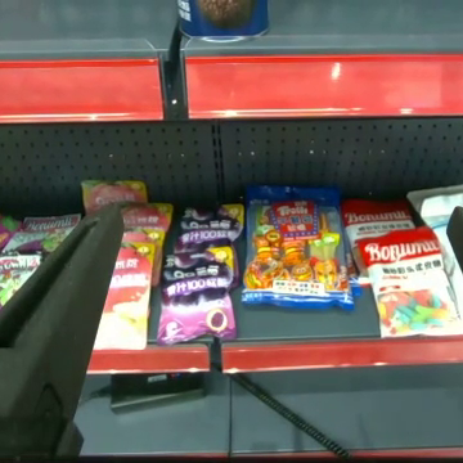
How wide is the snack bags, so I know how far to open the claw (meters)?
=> 0.151
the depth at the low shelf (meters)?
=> 0.587
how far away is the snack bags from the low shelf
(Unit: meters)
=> 0.187
